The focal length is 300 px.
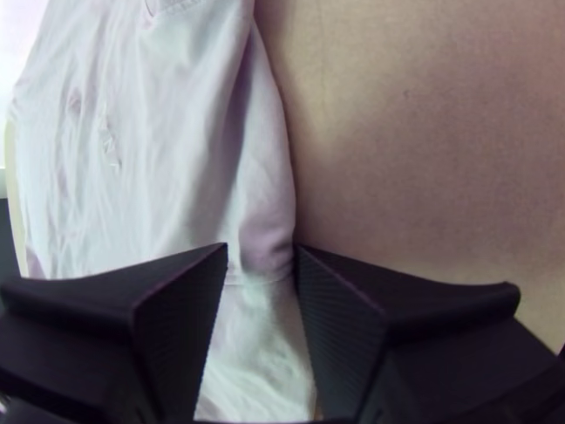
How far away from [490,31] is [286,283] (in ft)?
0.386

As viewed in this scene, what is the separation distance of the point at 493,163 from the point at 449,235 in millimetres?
27

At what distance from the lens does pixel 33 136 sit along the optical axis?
32.6cm

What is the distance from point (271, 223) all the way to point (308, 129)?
1.46 inches

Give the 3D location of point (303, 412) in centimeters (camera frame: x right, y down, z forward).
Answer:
(1.2, 10.1, 12.5)

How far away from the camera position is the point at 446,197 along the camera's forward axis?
0.086 metres

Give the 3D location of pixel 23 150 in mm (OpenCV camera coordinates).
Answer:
(-464, -94, 382)

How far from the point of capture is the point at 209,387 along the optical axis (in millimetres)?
155

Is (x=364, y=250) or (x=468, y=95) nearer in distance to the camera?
(x=468, y=95)

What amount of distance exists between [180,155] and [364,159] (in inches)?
3.25

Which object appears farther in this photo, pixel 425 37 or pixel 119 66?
pixel 119 66

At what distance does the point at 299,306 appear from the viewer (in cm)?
11.1

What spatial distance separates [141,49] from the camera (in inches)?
5.31

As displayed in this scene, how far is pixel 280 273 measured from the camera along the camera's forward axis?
0.113 m

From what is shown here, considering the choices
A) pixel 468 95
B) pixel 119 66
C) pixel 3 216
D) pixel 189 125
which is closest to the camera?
pixel 468 95

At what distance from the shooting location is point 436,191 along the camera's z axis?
0.088 metres

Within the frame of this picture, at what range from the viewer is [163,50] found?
0.124 m

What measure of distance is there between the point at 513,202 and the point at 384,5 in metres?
0.080

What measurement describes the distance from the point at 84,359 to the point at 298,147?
97mm

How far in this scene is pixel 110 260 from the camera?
0.205 m

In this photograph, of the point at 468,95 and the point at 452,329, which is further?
the point at 468,95

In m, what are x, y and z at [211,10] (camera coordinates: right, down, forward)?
(-0.030, -0.086, 0.105)

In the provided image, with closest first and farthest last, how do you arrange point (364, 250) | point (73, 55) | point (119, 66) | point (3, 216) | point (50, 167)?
point (364, 250)
point (119, 66)
point (73, 55)
point (50, 167)
point (3, 216)
